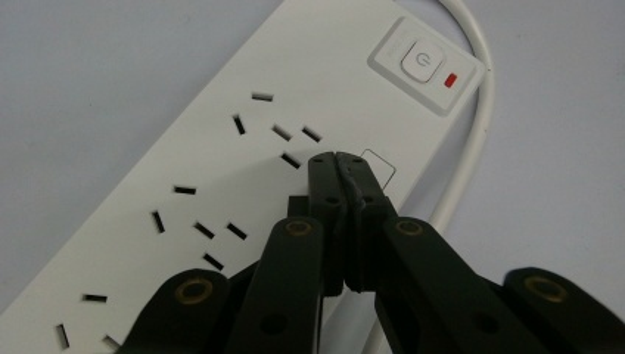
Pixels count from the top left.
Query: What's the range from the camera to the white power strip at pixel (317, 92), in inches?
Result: 5
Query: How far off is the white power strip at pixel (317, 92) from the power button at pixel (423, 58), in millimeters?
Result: 45
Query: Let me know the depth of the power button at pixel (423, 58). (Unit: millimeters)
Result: 127
